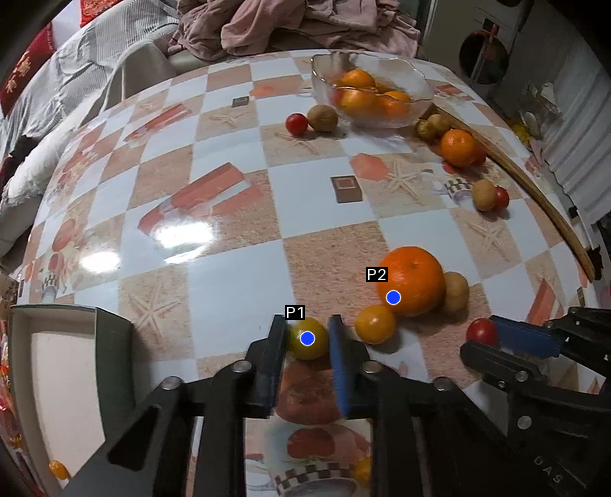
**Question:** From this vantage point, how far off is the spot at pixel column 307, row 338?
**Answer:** Around 109mm.

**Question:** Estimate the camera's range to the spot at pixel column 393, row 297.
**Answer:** Around 110mm.

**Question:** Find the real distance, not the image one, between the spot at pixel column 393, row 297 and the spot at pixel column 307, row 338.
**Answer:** Around 47mm.

